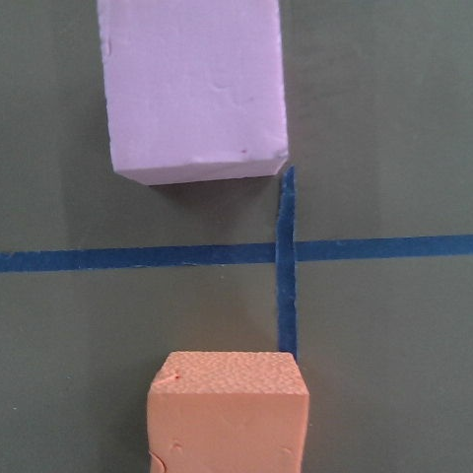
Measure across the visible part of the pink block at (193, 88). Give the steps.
Actual size ~ 6.1 cm
Edge pixels: (106, 94), (283, 83)
Size in the image = sqrt((283 - 106)**2 + (94 - 83)**2) = 177 px
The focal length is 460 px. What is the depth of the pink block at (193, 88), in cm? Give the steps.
Distance from the camera = focal length * actual size / size in the image = 460 * 6.1 / 177 = 15.9 cm
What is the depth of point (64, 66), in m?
0.215
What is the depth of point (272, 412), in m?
0.162
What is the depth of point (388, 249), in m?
0.222
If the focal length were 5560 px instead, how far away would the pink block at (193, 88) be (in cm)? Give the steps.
Distance from the camera = focal length * actual size / size in the image = 5560 * 6.1 / 177 = 191.6 cm
